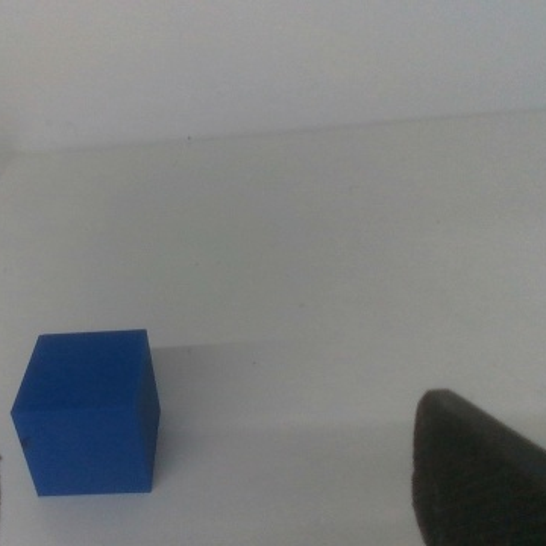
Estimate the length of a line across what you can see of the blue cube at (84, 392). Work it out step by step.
Physical span ≈ 6.5 cm
Opposite edges: (82, 332), (89, 493)
Span in pixels = √((89 - 82)² + (493 - 332)²) = 161 px
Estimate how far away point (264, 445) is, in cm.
29.9
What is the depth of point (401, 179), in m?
0.502
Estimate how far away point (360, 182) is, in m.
0.506
